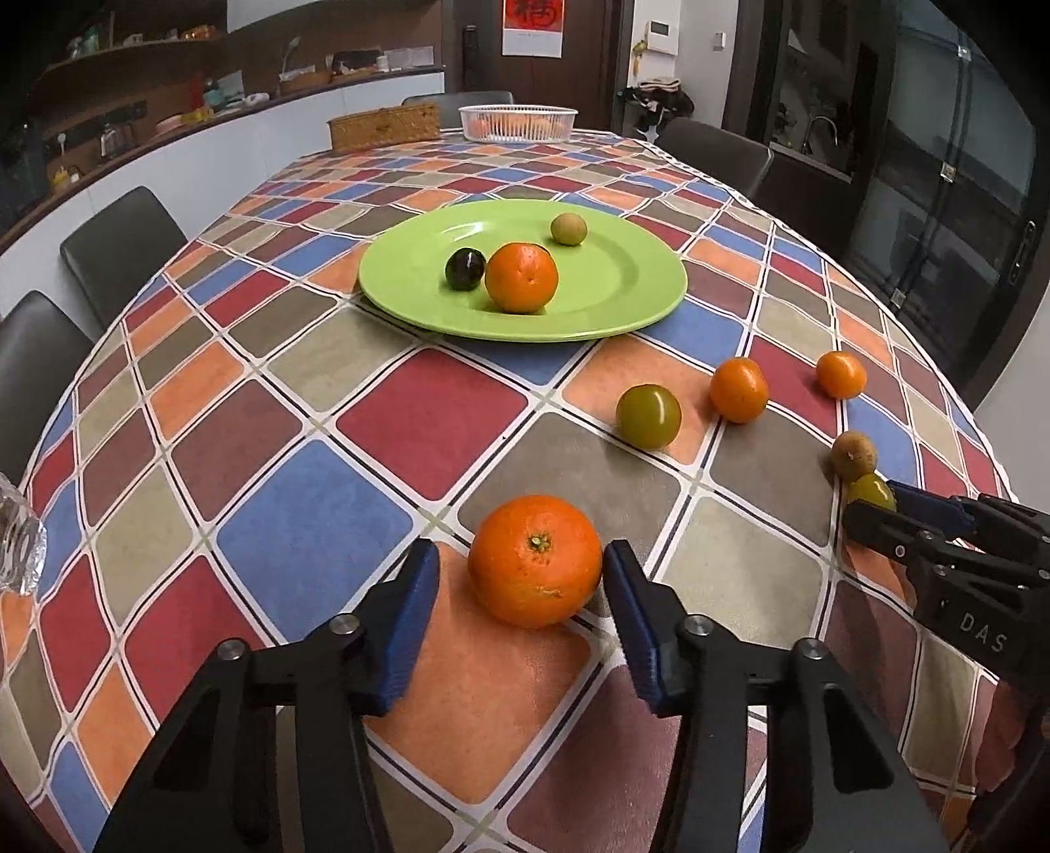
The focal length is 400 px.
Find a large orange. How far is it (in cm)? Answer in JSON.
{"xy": [535, 569], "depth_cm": 10.4}
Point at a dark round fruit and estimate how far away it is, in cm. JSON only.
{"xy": [464, 268], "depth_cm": 22.4}
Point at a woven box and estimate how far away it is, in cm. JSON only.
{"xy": [384, 126], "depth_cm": 64.9}
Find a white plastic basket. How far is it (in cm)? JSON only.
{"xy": [519, 123], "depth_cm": 62.5}
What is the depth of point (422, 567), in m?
0.102
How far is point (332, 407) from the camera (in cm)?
17.9
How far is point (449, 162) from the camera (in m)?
0.514
